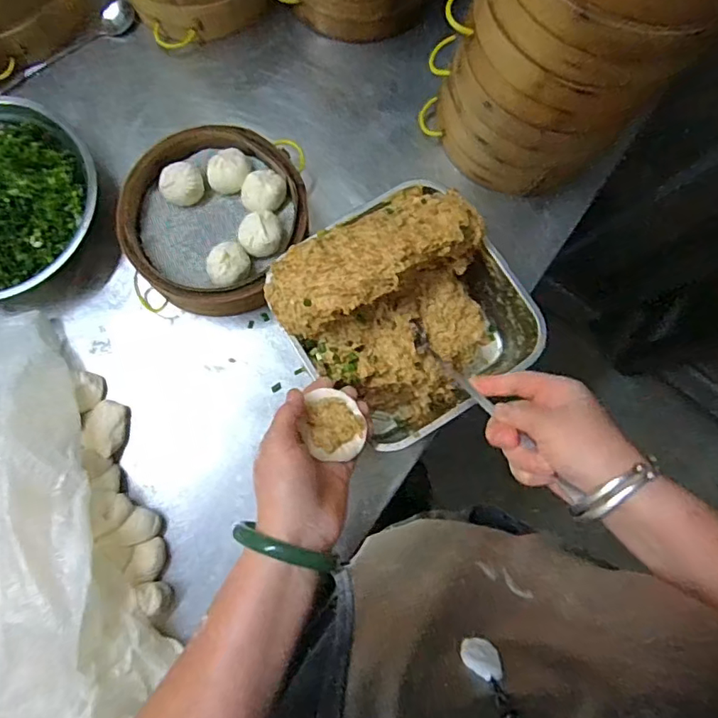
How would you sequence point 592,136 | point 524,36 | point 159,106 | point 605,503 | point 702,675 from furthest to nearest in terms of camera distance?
point 159,106 → point 592,136 → point 524,36 → point 605,503 → point 702,675

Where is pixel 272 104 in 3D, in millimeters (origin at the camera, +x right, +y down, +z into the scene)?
(-98, -284, 578)

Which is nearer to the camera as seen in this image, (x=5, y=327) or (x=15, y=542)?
(x=15, y=542)

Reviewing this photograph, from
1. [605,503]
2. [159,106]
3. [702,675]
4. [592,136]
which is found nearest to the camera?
[702,675]

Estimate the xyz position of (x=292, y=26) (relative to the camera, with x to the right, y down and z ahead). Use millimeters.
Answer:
(-78, -380, 592)

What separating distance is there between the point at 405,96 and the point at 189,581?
545mm

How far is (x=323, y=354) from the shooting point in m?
0.475

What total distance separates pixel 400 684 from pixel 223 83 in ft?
1.936

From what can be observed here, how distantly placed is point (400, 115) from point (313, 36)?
14.0cm

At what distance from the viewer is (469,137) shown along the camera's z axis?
0.528m

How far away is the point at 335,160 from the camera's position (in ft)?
1.874

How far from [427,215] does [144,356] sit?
1.158 feet

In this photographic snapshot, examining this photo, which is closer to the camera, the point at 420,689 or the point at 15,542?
the point at 420,689

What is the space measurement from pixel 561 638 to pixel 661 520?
125 millimetres

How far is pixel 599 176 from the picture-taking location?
557 millimetres

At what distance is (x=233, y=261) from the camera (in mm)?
479

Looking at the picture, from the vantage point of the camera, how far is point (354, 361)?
0.474m

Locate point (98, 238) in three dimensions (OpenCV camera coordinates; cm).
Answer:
(-26.5, -12.3, 51.8)

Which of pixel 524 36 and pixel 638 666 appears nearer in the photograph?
pixel 638 666

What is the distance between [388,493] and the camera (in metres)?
0.532

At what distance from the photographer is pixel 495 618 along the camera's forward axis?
27.1 cm

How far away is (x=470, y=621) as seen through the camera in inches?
10.51
